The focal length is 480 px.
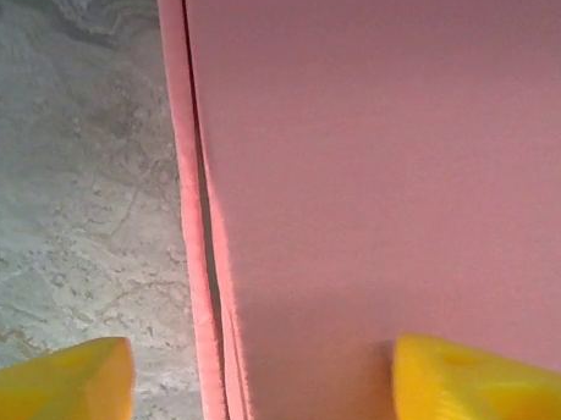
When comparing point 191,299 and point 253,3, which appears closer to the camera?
point 253,3

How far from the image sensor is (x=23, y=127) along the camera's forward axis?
125 mm

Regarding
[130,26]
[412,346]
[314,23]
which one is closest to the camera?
[412,346]

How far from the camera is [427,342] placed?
8.6 cm

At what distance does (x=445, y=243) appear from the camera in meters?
0.109

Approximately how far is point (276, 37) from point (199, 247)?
63mm

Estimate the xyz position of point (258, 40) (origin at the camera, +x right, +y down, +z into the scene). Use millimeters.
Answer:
(-5, -38, 105)

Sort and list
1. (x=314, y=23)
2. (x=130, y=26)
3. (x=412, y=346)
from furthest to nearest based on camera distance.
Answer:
(x=130, y=26), (x=314, y=23), (x=412, y=346)

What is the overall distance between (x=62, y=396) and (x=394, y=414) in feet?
0.219

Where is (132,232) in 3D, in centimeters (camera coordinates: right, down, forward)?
(-4.3, 0.6, 13.7)

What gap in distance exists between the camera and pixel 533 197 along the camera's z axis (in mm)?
114

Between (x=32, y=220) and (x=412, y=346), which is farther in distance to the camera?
(x=32, y=220)

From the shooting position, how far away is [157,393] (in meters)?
0.145

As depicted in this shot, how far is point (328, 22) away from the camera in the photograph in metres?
0.108

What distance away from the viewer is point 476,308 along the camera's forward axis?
0.357 feet

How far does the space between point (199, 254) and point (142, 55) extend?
5.9 cm

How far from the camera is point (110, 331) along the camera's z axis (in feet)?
0.455

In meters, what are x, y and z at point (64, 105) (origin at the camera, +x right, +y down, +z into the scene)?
(-0.060, -0.029, 0.127)

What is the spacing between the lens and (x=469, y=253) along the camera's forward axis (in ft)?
0.360

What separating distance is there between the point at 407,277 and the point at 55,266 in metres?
0.094

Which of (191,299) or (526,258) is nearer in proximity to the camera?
(526,258)

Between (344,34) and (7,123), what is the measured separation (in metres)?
0.091

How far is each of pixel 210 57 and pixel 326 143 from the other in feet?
0.104
